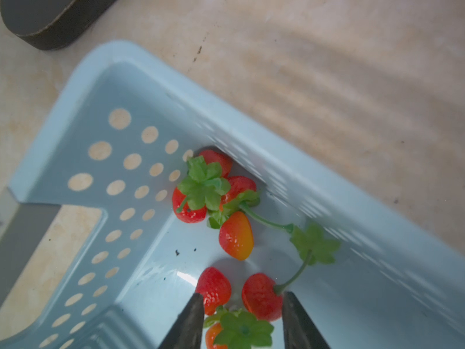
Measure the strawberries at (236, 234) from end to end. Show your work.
Actual size ≈ 2.1 cm
Opposite edges: (224, 222), (252, 250)
Size in pixels = √((252 - 224)² + (250 - 222)²) = 40 px
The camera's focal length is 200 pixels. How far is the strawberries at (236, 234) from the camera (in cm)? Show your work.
Depth = focal length × actual size / size in pixels = 200 × 2.1 / 40 = 10.5 cm
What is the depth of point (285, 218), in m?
0.121
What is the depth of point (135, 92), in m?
0.075
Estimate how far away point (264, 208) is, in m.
0.125
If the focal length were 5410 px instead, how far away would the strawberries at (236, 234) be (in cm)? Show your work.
Depth = focal length × actual size / size in pixels = 5410 × 2.1 / 40 = 284.0 cm
